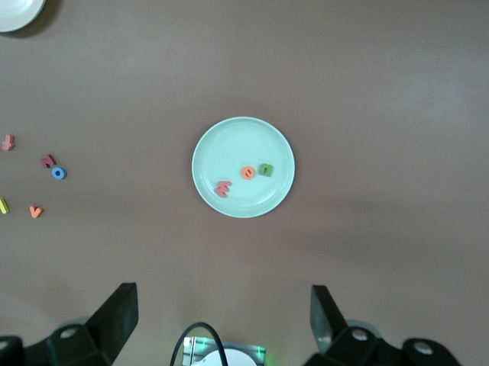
Q: fingers to the green plate at (x=228, y=145) how far
Options: 839 mm | 439 mm | 229 mm | 1606 mm
A: 439 mm
